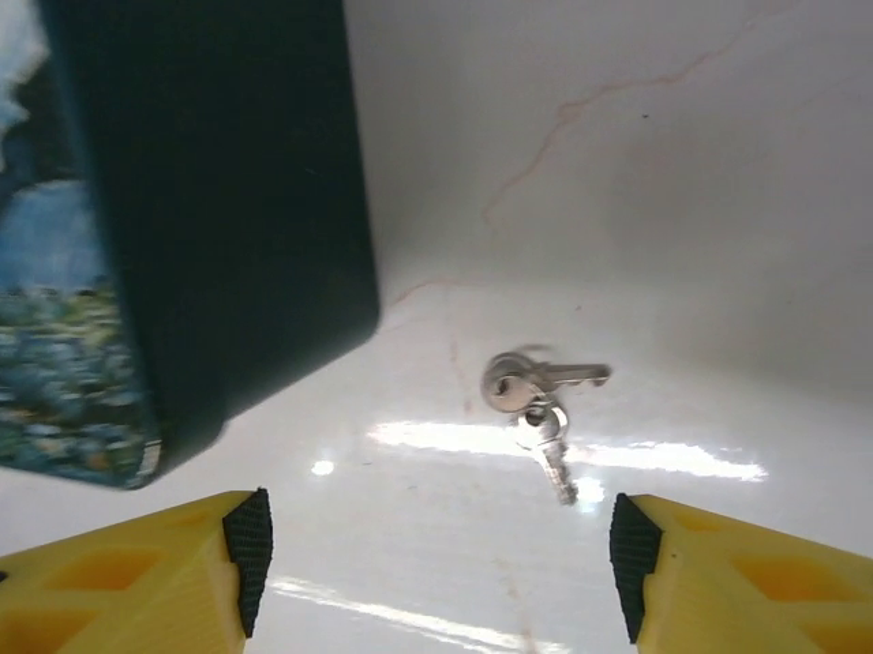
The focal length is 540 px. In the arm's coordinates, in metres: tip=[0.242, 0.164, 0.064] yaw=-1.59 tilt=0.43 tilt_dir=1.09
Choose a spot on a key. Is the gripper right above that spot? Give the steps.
Key: pixel (539, 395)
Where the gripper would land: (513, 409)
Error right in the image ≈ 0.007 m
Error up in the image ≈ 0.005 m
Image right, in the arm's axes = (cos(yaw), sin(yaw)) = (cos(-1.59), sin(-1.59)) = (-0.019, -1.000)
Image up, in the arm's axes = (-sin(yaw), cos(yaw)) = (1.000, -0.019)
Move = error right × image right + error up × image up = 0.007 × (-0.019, -1.000) + 0.005 × (1.000, -0.019) = (0.005, -0.007) m
Target = tip + move = (0.242, 0.164) + (0.005, -0.007) = (0.247, 0.157) m
Distance to move = √(0.005² + (-0.007)²) = 0.009 m
Lined up (within 0.02 m)? 0.009 < 0.02, so yes
